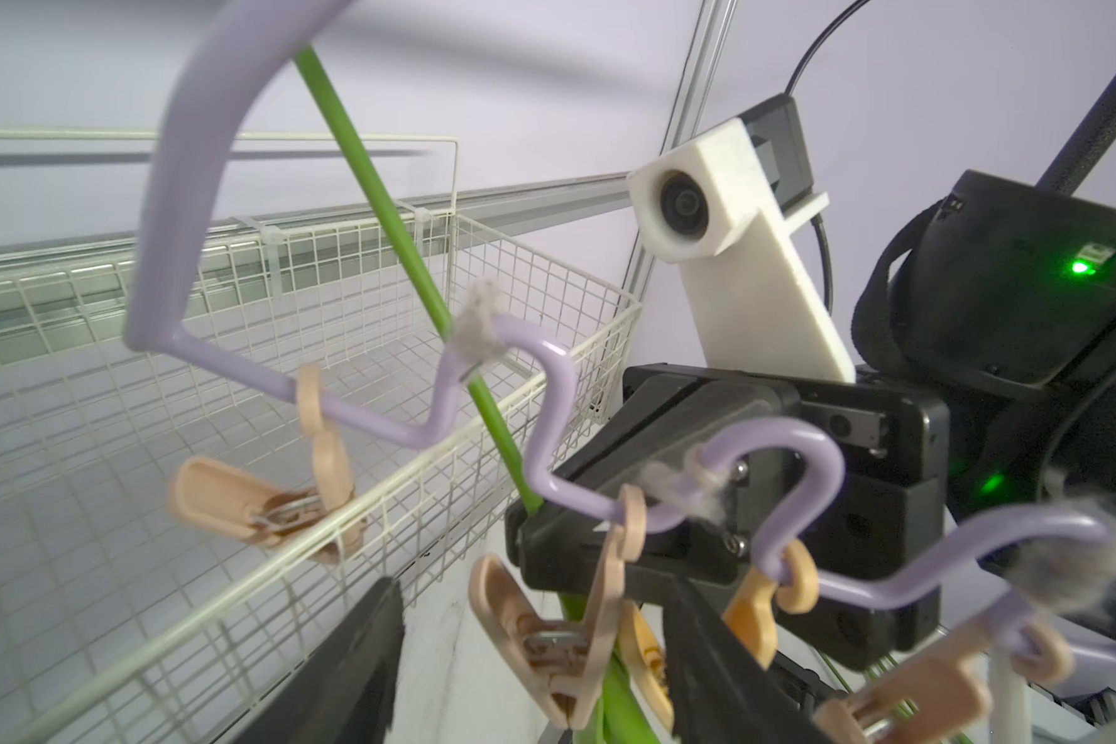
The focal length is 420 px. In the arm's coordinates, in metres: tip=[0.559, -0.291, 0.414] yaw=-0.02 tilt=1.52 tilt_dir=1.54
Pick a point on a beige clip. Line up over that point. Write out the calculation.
Beige clip: at (557, 653)
Where the gripper would land: (537, 600)
Gap right in the image ≈ 0.007 m
Gap up in the image ≈ -0.002 m
Image right, in the arm's axes = (cos(yaw), sin(yaw)) = (cos(-0.02), sin(-0.02)) = (1.000, -0.020)
Image up, in the arm's axes = (-sin(yaw), cos(yaw)) = (0.020, 1.000)
Move = gap right · image right + gap up · image up = 0.007 · (1.000, -0.020) + (-0.002) · (0.020, 1.000) = (0.007, -0.002) m
Goal = tip + move = (0.559, -0.291) + (0.007, -0.002) = (0.566, -0.293) m
Length of the move = √(0.007² + (-0.002)²) = 0.007 m
Lined up to begin with (within 0.02 m)? 0.007 < 0.02, so yes
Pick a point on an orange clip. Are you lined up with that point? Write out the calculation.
Orange clip: at (934, 679)
Where the gripper would land: (537, 600)
Gap right in the image ≈ 0.092 m
Gap up in the image ≈ -0.008 m
Image right, in the arm's axes = (cos(yaw), sin(yaw)) = (cos(-0.02), sin(-0.02)) = (1.000, -0.020)
Image up, in the arm's axes = (-sin(yaw), cos(yaw)) = (0.020, 1.000)
Move = gap right · image right + gap up · image up = 0.092 · (1.000, -0.020) + (-0.008) · (0.020, 1.000) = (0.092, -0.010) m
Goal = tip + move = (0.559, -0.291) + (0.092, -0.010) = (0.651, -0.301) m
Length of the move = √(0.092² + (-0.010)²) = 0.093 m
Lined up (within 0.02 m)? 0.093 ≥ 0.02, so no
